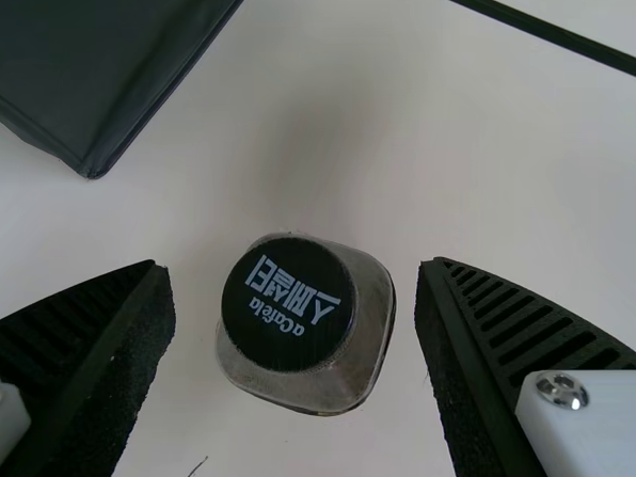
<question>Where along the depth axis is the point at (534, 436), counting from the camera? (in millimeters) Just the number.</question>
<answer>64</answer>
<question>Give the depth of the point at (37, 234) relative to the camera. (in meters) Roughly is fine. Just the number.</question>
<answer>0.30</answer>
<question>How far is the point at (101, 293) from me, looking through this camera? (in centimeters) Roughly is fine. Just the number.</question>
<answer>10</answer>
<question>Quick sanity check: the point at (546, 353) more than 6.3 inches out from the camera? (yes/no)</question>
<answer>no</answer>
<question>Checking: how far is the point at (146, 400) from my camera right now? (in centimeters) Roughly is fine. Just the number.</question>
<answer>27</answer>
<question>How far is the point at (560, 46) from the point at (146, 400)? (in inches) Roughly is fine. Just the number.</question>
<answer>15</answer>
